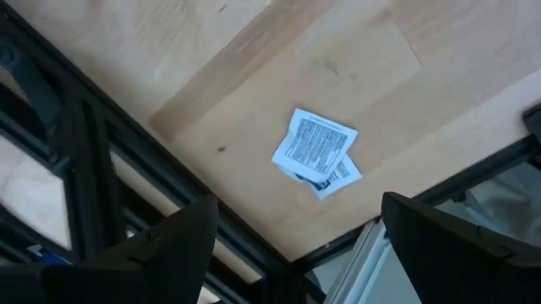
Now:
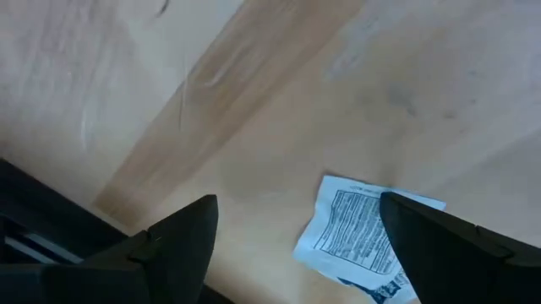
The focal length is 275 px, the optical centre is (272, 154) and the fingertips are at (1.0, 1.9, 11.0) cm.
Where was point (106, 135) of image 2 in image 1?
[171, 75]
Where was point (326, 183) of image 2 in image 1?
[296, 113]
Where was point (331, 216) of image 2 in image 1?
[297, 134]
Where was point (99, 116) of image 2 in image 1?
[171, 62]
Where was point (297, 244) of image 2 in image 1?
[275, 151]
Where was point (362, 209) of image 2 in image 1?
[314, 132]
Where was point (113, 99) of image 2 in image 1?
[182, 52]
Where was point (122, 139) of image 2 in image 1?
[180, 78]
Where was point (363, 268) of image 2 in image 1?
[311, 169]
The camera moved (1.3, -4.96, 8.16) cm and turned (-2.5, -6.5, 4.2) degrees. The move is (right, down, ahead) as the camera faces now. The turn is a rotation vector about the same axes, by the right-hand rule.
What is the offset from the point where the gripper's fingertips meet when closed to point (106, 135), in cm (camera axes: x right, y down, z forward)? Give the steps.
In image 1: (171, 75)
Lens distortion: small
With the camera's turn undone = (171, 75) rotated by (2.5, 6.5, -4.2) degrees = (198, 71)
Parallax in x = 198 - 106 = 92 px
Pixels from centre = 198 - 272 = -74 px
Depth = (focal length · move right - pixels from centre · move ahead) / parallax = (275 · 1.3 - (-74) · 8.16) / 92 = (357.5 - (-603.84)) / 92 = 961.34 / 92 = 10.4 cm
Right of the camera = (x - centre x) · depth / focal length = (106 - 272) · 10.4 / 275 = -6.3 cm
Down from the camera = (y - centre y) · depth / focal length = (135 - 154) · 10.4 / 275 = -0.7 cm
From the fingertips = (right, down, depth) - fingertips = (-6.3, -0.7, 10.4) - (1.0, 1.9, 11.0) = (-7.3, -2.6, -0.6) cm
Between the fingers? no
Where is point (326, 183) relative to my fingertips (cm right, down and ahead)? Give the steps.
In image 1: (296, 113)
Lens distortion: small
With the camera's turn undone = (296, 113) rotated by (2.5, 6.5, -4.2) degrees = (325, 97)
Parallax in y = 97 - 183 = -86 px
Pixels from centre = 97 - 154 = -57 px
Depth = (focal length · move down - pixels from centre · move ahead) / parallax = (275 · (-4.96) - (-57) · 8.16) / (-86) = (-1364 - (-465.12)) / (-86) = -898.88 / (-86) = 10.5 cm
Right of the camera = (x - centre x) · depth / focal length = (326 - 272) · 10.5 / 275 = 2.1 cm
Down from the camera = (y - centre y) · depth / focal length = (183 - 154) · 10.5 / 275 = 1.1 cm
From the fingertips = (right, down, depth) - fingertips = (2.1, 1.1, 10.5) - (1.0, 1.9, 11.0) = (1.1, -0.8, -0.5) cm
Between the fingers? yes
